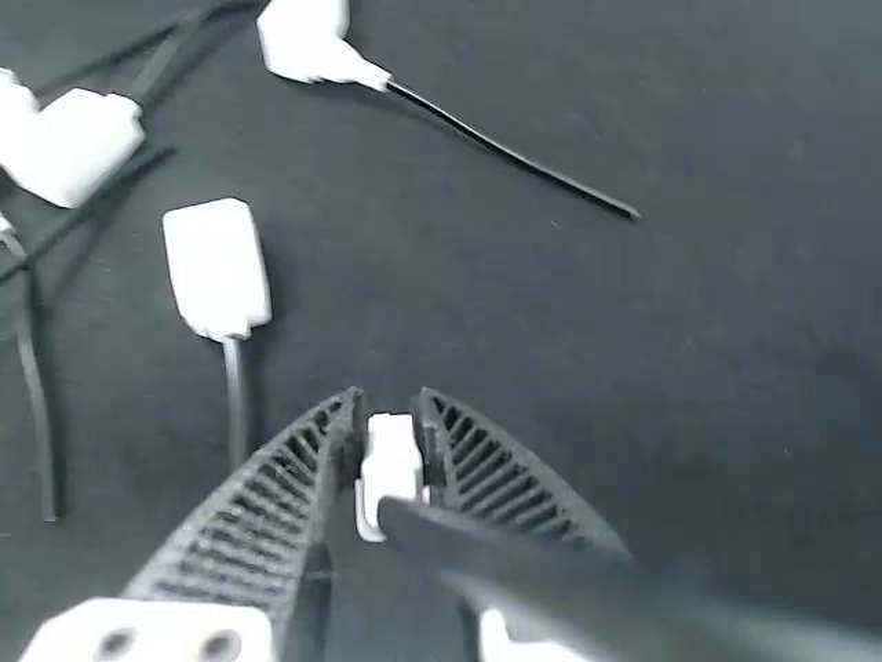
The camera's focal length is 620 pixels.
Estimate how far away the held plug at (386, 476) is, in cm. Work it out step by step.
Physical span ≈ 1.2 cm
Endpoints: (359, 478), (422, 475)
Span in the image = sqrt((422 - 359)^2 + (478 - 475)^2) = 63 px
Depth = focal length * physical span / span in the image = 620 * 1.2 / 63 = 11.8 cm
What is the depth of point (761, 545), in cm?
20.5
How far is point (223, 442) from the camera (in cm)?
22.2
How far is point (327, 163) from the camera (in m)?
0.28
